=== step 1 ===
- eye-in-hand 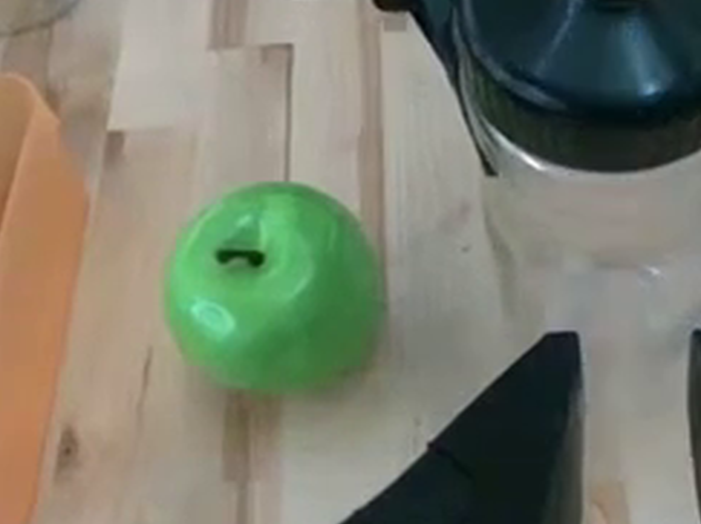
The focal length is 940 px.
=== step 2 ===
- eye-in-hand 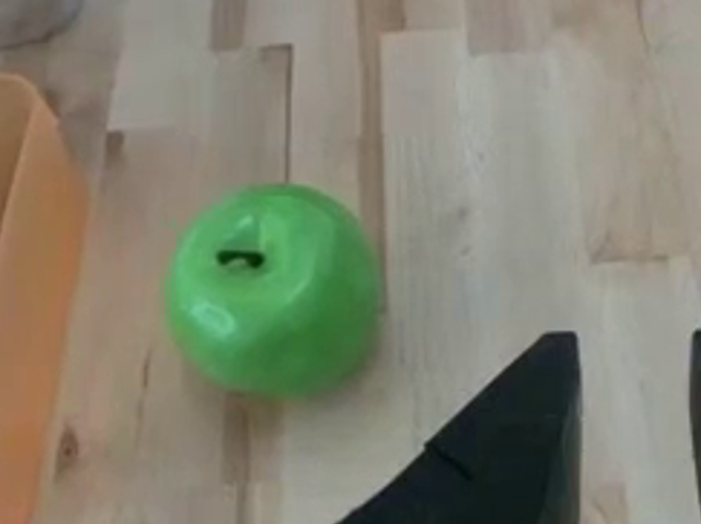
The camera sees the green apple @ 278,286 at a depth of 34.0cm.
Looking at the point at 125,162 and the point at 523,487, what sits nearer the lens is the point at 523,487.
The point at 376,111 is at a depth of 45.2cm.
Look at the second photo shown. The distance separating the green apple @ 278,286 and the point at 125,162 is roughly 15.8cm.
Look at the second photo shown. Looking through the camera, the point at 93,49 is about 50.4cm away.
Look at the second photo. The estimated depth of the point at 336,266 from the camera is 34.6cm.
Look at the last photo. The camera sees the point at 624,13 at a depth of 45.4cm.
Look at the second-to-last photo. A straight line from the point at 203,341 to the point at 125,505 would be 8.4cm long.
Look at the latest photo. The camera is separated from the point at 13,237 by 37.9cm.
